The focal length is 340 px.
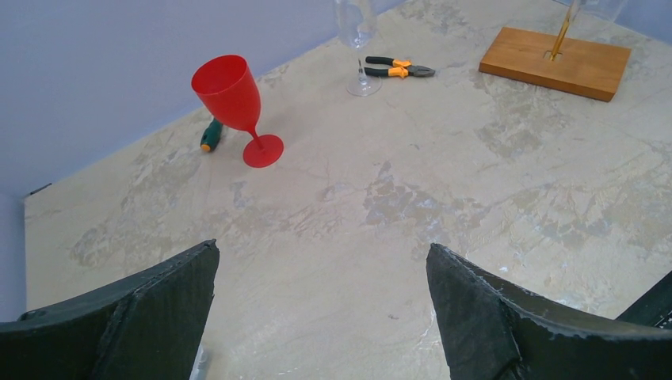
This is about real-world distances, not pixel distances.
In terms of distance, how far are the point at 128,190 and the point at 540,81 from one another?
74.1 centimetres

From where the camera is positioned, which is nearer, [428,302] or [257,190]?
[428,302]

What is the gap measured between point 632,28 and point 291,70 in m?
0.679

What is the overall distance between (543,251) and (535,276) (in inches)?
1.46

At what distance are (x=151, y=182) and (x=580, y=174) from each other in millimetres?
687

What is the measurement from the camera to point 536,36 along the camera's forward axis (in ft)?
2.036

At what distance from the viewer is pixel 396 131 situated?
0.574m

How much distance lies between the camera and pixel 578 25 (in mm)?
652

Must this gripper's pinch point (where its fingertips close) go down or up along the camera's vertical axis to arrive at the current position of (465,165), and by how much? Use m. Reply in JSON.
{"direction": "up", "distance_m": 0.065}

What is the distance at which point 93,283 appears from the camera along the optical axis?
1.655 ft

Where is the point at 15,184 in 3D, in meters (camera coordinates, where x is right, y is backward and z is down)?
(-0.607, -0.627, -0.017)

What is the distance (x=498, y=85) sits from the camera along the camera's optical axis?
0.596 meters

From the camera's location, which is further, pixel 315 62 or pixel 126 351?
pixel 315 62

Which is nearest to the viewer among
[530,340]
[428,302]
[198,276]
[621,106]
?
[530,340]

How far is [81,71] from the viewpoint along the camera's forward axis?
56.7cm

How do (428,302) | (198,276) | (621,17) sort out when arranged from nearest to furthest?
1. (198,276)
2. (428,302)
3. (621,17)

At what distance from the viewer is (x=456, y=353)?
0.110 m

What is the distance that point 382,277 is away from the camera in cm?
43.9

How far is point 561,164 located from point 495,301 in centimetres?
49.6

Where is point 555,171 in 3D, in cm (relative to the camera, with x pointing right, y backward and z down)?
(30.7, -48.3, -3.1)

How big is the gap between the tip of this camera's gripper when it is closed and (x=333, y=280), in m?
0.312

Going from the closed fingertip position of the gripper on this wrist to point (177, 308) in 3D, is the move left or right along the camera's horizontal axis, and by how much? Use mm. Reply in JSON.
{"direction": "left", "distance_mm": 44}

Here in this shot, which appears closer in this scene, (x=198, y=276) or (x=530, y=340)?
(x=530, y=340)

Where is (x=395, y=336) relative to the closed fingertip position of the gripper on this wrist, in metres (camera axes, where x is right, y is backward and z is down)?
(0.071, -0.249, 0.144)

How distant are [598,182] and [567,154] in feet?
0.187

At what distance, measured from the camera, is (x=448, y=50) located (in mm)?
672

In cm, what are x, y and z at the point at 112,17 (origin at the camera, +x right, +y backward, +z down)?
(-36.7, -54.1, -28.3)
